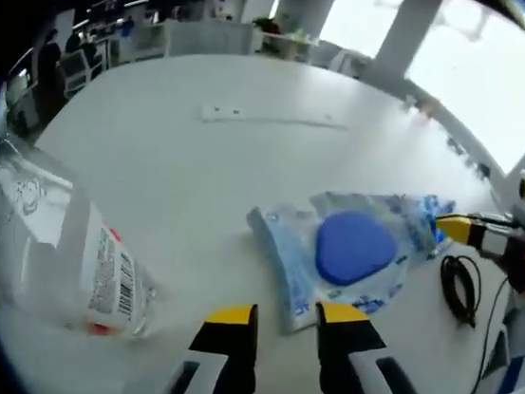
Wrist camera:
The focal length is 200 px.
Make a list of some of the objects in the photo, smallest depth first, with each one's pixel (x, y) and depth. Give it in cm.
- blue plastic packet: [286, 234], 17.7 cm
- blue rounded object: [353, 246], 19.5 cm
- white power strip: [213, 113], 29.4 cm
- white office chair: [352, 64], 197.5 cm

